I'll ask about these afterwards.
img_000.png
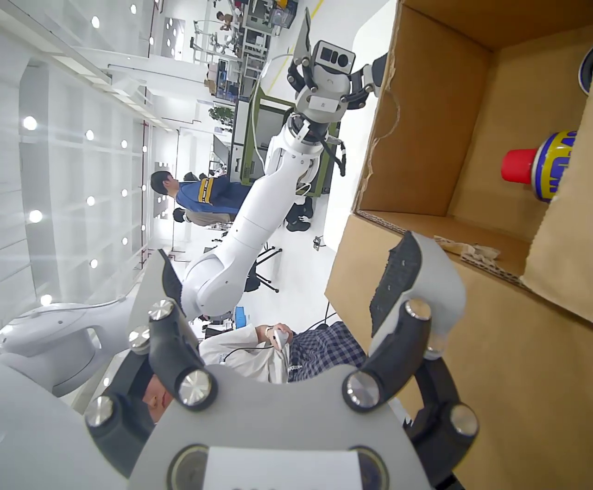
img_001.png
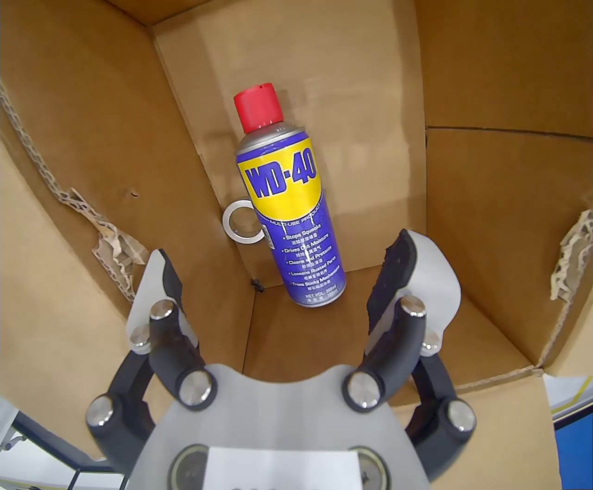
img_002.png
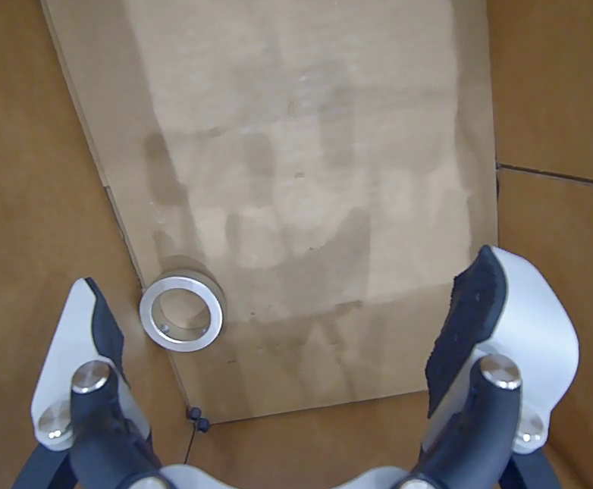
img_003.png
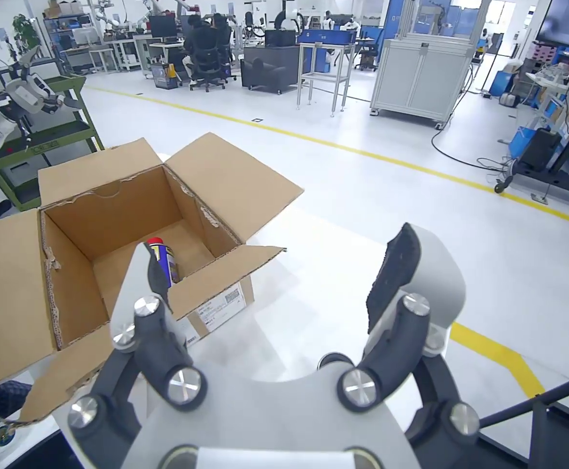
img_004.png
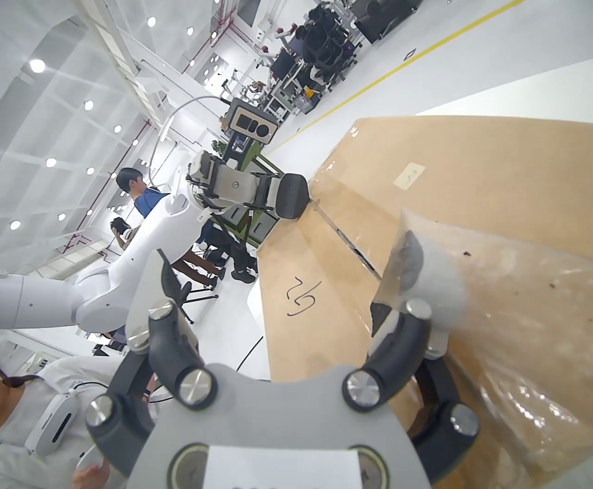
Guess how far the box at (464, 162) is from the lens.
Estimated at 0.13 m.
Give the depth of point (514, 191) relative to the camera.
Somewhere near 0.10 m.
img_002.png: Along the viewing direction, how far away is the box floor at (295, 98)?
Approximately 0.19 m.
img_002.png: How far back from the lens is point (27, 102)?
Its depth is about 0.16 m.
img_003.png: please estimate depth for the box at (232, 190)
Its depth is about 0.39 m.
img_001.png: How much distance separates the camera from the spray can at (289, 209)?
Somewhere near 0.17 m.
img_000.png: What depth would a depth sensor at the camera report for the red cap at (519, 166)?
About 0.21 m from the camera.
